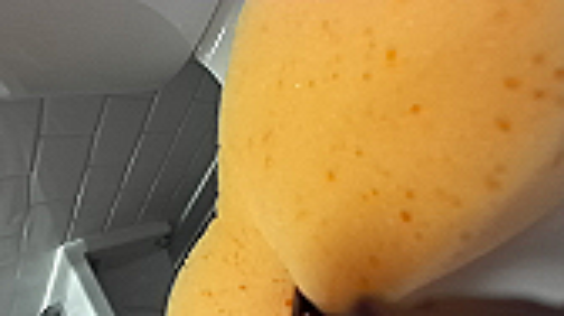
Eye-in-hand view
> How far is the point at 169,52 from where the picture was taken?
Around 26.3 cm.
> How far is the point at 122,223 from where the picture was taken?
Around 73.5 cm.
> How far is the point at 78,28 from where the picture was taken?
Around 21.1 cm.
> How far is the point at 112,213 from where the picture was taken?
Around 68.5 cm.
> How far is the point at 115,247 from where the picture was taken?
Around 72.6 cm.
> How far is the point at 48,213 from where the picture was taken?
Around 55.7 cm.
